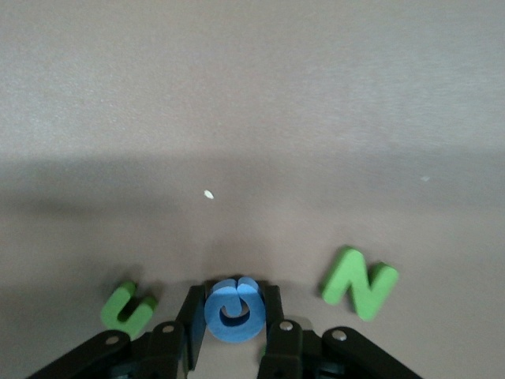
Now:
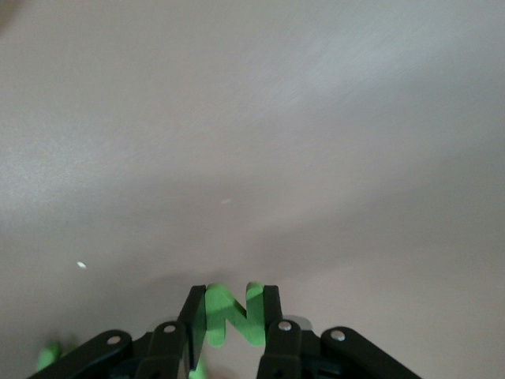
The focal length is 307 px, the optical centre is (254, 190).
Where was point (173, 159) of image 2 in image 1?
[391, 99]
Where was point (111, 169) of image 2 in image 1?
[307, 82]
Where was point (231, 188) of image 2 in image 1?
[447, 163]
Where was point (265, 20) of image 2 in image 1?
out of view
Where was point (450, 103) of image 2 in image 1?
out of view
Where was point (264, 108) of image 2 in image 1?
out of view
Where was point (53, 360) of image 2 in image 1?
[127, 307]
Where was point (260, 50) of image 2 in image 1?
out of view
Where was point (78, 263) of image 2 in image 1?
[205, 192]
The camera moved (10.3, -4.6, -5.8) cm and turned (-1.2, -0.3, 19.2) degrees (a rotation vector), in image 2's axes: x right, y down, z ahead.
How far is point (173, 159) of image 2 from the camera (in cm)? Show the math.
Match in image 1: (391, 99)
Lens distortion: small
With the camera's turn undone = (391, 99) rotated by (1.2, 0.3, -19.2) degrees = (355, 51)
Shift in x = 355 − 173 = 182 px
Pixels from centre = 355 − 254 = 101 px
Depth = (focal length × move right − pixels from centre × move ahead) / shift = (307 × 10.3 − 101 × (-5.8)) / 182 = (3162.1 − (-585.8)) / 182 = 3747.9 / 182 = 20.6 cm
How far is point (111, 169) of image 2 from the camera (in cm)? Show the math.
Match in image 1: (307, 82)
Lens distortion: small
With the camera's turn undone = (307, 82) rotated by (1.2, 0.3, -19.2) degrees = (269, 63)
Shift in x = 269 − 111 = 158 px
Pixels from centre = 269 − 254 = 15 px
Depth = (focal length × move right − pixels from centre × move ahead) / shift = (307 × 10.3 − 15 × (-5.8)) / 158 = (3162.1 − (-87)) / 158 = 3249.1 / 158 = 20.6 cm
